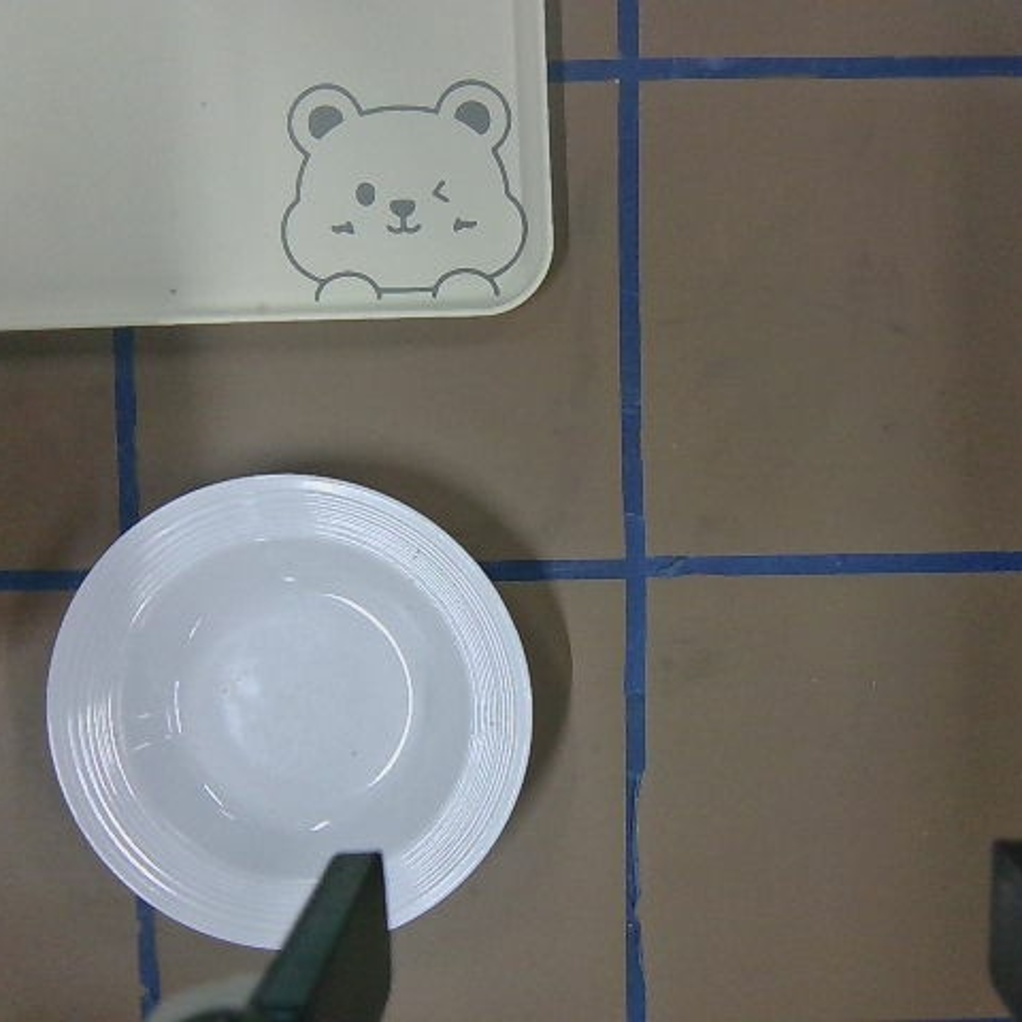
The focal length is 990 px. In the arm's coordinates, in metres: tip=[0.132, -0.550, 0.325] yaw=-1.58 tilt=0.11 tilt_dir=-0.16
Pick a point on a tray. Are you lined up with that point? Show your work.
Tray: pixel (137, 171)
Where the gripper would land: (625, 629)
Gap right in the image: about -0.227 m
Gap up in the image: about 0.225 m
Image right, in the arm's axes = (cos(yaw), sin(yaw)) = (cos(-1.58), sin(-1.58)) = (-0.009, -1.000)
Image up, in the arm's axes = (-sin(yaw), cos(yaw)) = (1.000, -0.009)
Move = gap right * image right + gap up * image up = -0.227 * (-0.009, -1.000) + 0.225 * (1.000, -0.009) = (0.227, 0.225) m
Target = tip + move = (0.132, -0.550) + (0.227, 0.225) = (0.359, -0.325) m
Length of the move = sqrt(0.227^2 + 0.225^2) = 0.320 m
Lined up (within 0.02 m)? 0.320 >= 0.02, so no
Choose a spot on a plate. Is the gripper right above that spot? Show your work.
Plate: pixel (290, 735)
Where the gripper would land: (625, 629)
Gap right in the image: about -0.166 m
Gap up in the image: about -0.048 m
Image right, in the arm's axes = (cos(yaw), sin(yaw)) = (cos(-1.58), sin(-1.58)) = (-0.009, -1.000)
Image up, in the arm's axes = (-sin(yaw), cos(yaw)) = (1.000, -0.009)
Move = gap right * image right + gap up * image up = -0.166 * (-0.009, -1.000) + (-0.048) * (1.000, -0.009) = (-0.047, 0.166) m
Target = tip + move = (0.132, -0.550) + (-0.047, 0.166) = (0.085, -0.384) m
Length of the move = sqrt((-0.047)^2 + 0.166^2) = 0.173 m
Lined up (within 0.02 m)? 0.173 >= 0.02, so no
